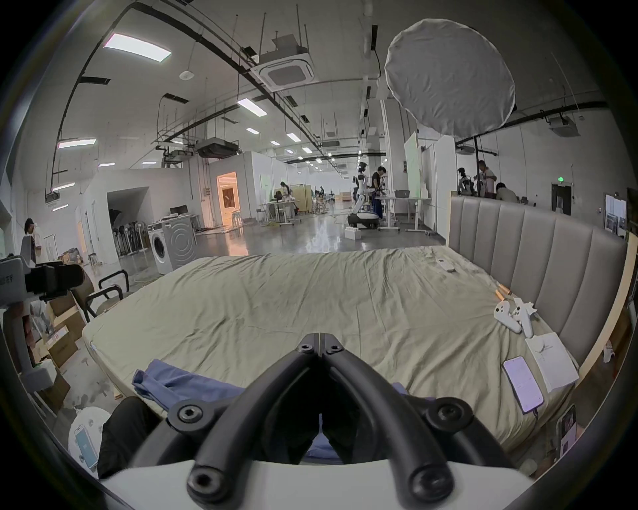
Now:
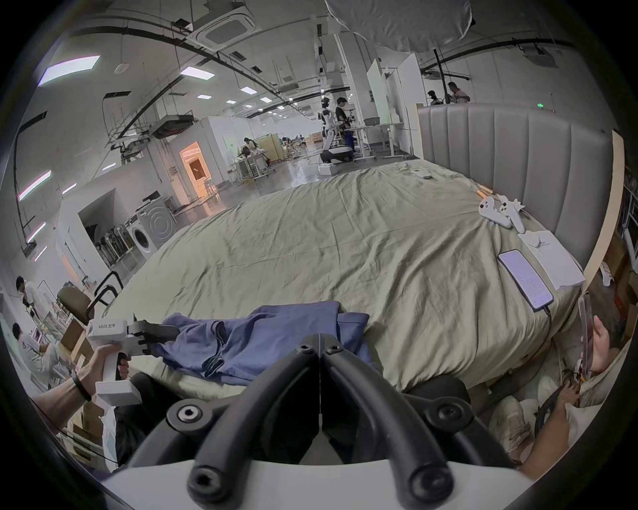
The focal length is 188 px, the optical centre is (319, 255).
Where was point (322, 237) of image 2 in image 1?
[346, 322]
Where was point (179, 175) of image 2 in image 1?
[210, 198]
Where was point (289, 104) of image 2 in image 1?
[327, 158]
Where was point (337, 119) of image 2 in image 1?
[370, 186]
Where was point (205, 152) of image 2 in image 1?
[240, 184]
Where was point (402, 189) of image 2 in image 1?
[426, 281]
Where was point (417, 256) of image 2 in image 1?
[431, 359]
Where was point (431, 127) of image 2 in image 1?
[461, 217]
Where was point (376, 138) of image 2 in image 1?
[403, 209]
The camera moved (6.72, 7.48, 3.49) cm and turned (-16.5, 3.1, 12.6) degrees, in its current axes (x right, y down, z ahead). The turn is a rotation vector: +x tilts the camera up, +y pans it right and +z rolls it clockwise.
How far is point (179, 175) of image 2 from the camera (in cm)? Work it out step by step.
In image 1: (210, 198)
Lens distortion: too large to triangulate
Estimated depth: about 588.2 cm
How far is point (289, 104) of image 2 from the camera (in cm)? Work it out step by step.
In image 1: (327, 158)
Lens distortion: too large to triangulate
Estimated depth: about 578.4 cm
